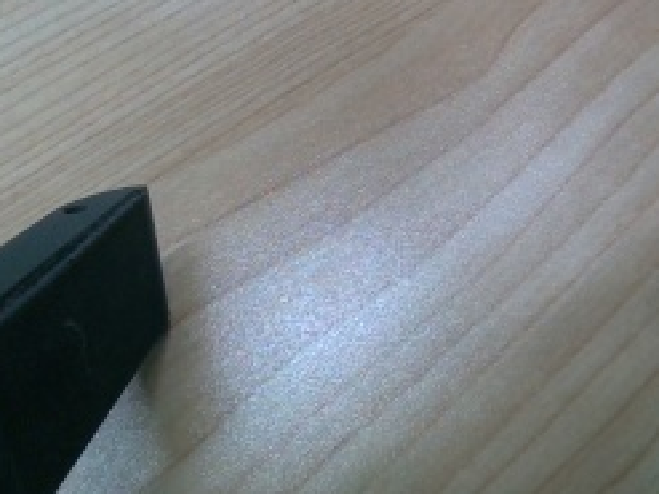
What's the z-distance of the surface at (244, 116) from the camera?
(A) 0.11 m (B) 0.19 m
A
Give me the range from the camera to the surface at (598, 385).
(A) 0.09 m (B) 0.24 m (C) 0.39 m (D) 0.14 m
A
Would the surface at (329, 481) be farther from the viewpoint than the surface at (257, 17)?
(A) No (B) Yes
A
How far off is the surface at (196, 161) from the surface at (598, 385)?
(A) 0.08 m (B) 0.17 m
A
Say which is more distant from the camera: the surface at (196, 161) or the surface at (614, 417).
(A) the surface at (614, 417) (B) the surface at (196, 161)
B
